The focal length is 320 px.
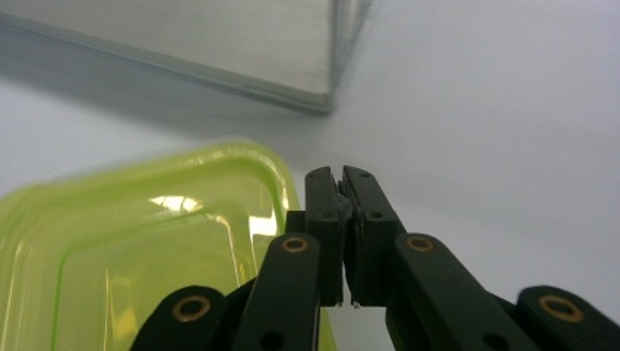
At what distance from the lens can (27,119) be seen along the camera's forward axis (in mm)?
196

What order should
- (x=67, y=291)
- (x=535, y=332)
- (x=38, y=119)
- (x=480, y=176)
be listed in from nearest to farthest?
1. (x=535, y=332)
2. (x=67, y=291)
3. (x=480, y=176)
4. (x=38, y=119)

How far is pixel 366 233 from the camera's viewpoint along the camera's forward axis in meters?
0.08

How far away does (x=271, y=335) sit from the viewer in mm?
49

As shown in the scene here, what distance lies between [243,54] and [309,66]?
0.134 ft

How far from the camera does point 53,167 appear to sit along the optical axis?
18.1 cm

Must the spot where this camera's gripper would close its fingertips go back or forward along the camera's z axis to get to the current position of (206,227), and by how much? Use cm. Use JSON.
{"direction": "forward", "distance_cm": 4.6}

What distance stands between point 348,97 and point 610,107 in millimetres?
152

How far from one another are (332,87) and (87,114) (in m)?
0.15

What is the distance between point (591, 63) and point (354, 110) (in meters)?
0.15

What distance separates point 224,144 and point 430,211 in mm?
119

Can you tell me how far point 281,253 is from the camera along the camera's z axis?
6.9 centimetres

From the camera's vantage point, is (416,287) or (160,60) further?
(160,60)

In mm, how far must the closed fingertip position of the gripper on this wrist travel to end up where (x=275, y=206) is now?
58

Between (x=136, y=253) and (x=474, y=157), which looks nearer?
(x=136, y=253)

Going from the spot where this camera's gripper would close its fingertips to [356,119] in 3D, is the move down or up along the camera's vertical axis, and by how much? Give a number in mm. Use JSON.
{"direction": "up", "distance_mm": 39}

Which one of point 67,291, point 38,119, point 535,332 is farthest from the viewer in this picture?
point 38,119

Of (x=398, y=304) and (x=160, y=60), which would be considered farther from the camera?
(x=160, y=60)

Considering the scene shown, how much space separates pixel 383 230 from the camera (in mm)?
77

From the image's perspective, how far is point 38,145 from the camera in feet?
0.61

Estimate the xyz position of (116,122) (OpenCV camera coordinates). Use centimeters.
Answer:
(-11.8, -3.2, 19.2)

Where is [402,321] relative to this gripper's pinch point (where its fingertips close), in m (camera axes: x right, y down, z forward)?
(0.011, 0.025, -0.044)

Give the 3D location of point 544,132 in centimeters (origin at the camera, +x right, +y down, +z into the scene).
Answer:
(13.4, -2.4, 17.9)

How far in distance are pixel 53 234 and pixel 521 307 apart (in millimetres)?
197

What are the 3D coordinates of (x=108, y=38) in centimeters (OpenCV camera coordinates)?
(-12.7, -8.6, 20.0)

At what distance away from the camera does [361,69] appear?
7.94 inches

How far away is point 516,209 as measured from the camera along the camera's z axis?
16.2 cm
